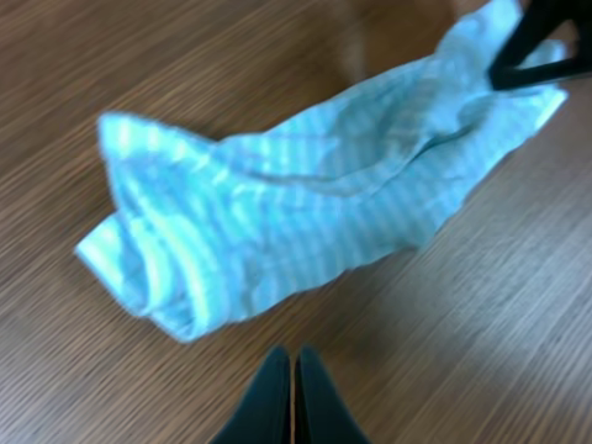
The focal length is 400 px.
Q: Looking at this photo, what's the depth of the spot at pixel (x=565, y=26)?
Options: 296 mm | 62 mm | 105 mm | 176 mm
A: 296 mm
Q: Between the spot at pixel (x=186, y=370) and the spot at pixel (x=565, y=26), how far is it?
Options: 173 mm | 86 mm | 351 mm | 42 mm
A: 351 mm
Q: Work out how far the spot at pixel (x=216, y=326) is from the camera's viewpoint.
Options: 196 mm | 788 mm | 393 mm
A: 196 mm
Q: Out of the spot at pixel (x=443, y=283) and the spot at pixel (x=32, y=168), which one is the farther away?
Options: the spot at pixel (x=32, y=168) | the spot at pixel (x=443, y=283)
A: the spot at pixel (x=443, y=283)
